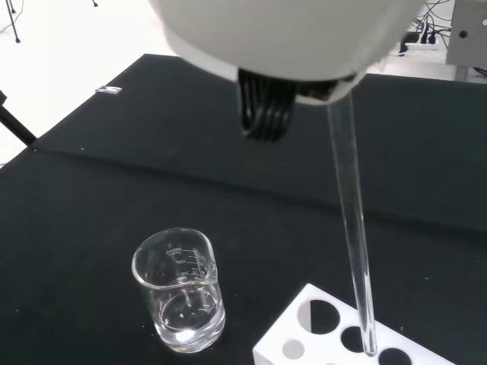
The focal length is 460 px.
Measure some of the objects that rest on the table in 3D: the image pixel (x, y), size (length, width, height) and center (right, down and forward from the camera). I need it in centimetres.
1. clear glass beaker: [175, 269]; [6.9, 6.6, 10.1]; [-5.4, 9.9, 41.7] cm

